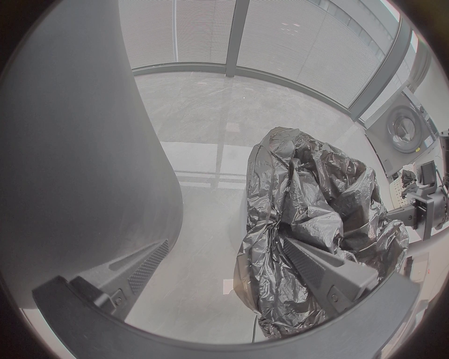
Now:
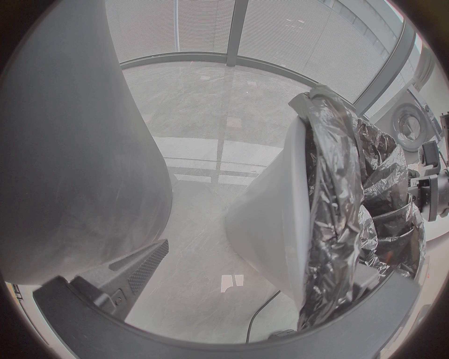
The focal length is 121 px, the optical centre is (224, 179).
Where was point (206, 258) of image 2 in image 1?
[215, 261]
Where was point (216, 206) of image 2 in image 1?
[222, 215]
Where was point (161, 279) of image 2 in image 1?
[174, 282]
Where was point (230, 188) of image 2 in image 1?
[234, 198]
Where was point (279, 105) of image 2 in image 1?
[276, 117]
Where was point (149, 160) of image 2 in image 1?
[170, 182]
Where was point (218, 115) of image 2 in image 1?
[220, 130]
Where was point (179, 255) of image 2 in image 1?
[190, 259]
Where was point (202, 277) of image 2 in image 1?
[211, 278]
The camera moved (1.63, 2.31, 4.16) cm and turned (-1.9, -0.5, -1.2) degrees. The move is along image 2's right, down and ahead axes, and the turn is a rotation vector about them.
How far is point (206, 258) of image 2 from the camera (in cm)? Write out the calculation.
Same point in image 1: (215, 261)
Lens distortion: too large to triangulate
Depth ≈ 25.8 cm
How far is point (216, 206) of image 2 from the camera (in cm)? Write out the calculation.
Same point in image 1: (222, 215)
Lens distortion: small
Without the rotation = (222, 215) rotated by (1.9, 0.5, 1.2) degrees = (222, 211)
Shift in x = 222 − 216 = 6 px, too small to triangulate
Depth ≈ 29.9 cm
